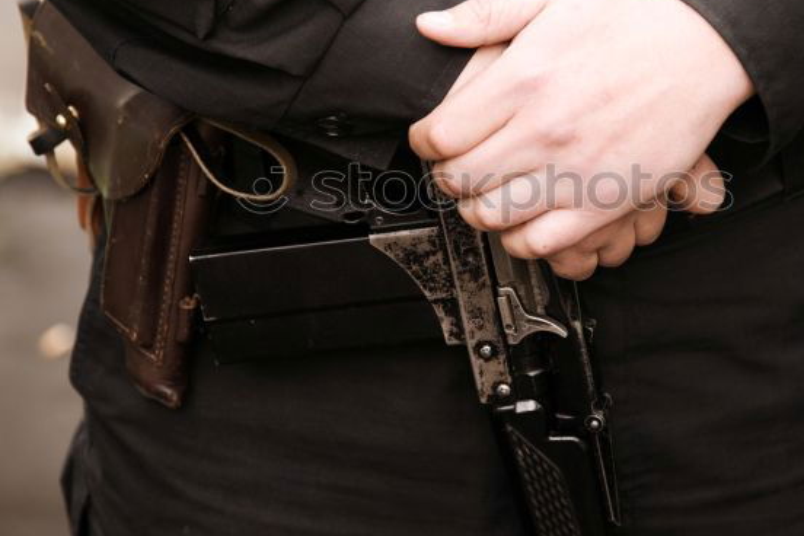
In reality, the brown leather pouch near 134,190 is 97 mm wide.
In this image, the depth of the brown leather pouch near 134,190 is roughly 1034 mm.
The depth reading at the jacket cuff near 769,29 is 945 mm.
